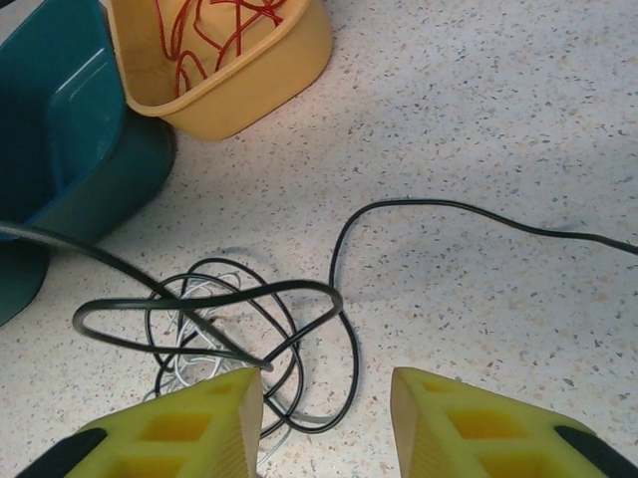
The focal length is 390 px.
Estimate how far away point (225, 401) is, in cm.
7.3
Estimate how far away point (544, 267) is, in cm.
20.3
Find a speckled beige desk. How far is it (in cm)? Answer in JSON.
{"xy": [479, 119], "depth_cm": 24.0}
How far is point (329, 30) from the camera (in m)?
0.279
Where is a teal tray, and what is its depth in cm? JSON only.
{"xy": [70, 128], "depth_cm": 41.3}
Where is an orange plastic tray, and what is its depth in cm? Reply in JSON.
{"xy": [269, 74], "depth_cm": 26.5}
